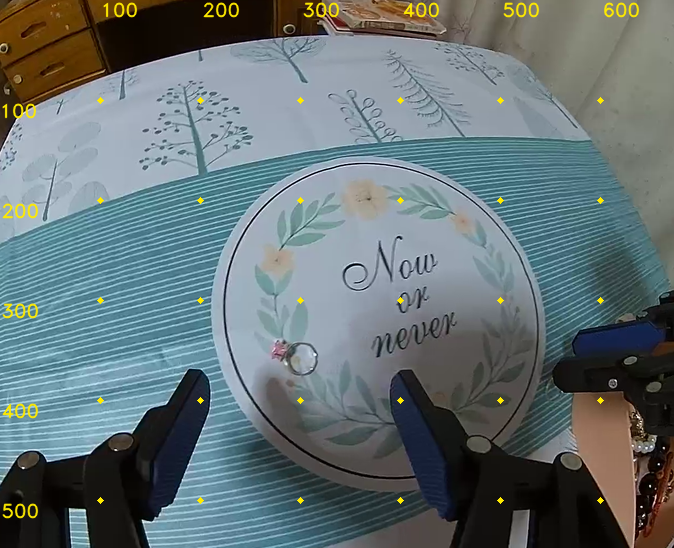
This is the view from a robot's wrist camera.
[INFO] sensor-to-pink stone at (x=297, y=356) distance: 16.6 centimetres
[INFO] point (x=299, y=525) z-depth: 12.9 centimetres
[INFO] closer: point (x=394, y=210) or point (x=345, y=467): Point (x=345, y=467)
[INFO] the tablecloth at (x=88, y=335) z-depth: 15.1 centimetres
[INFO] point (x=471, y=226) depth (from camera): 21.7 centimetres
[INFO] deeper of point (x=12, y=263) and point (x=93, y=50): Point (x=93, y=50)
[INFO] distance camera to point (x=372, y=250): 19.8 centimetres
